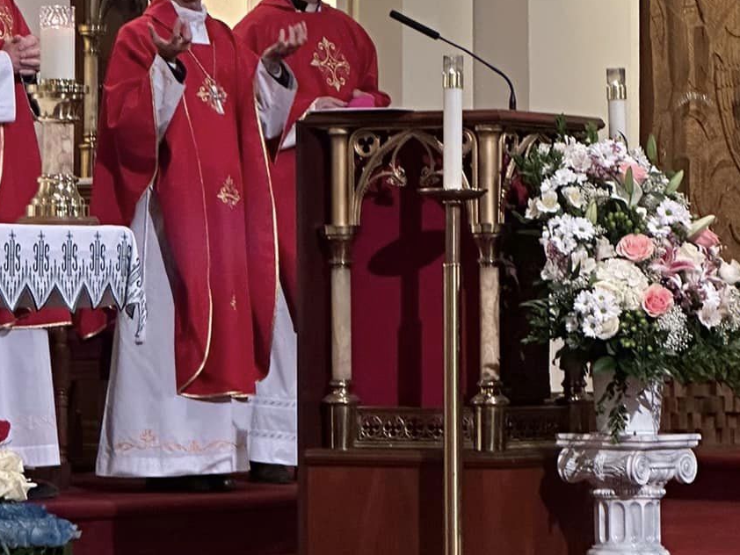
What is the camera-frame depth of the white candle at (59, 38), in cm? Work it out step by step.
Edges: (56, 4), (57, 80)
Physical size across the view ≈ 20.8 cm
Size in pixels = √((57 - 56)² + (80 - 4)²) = 76 px
Focal length ≈ 2650 px
Depth = focal length · physical size / size in pixels = 2650 · 20.8 / 76 = 725.3 cm
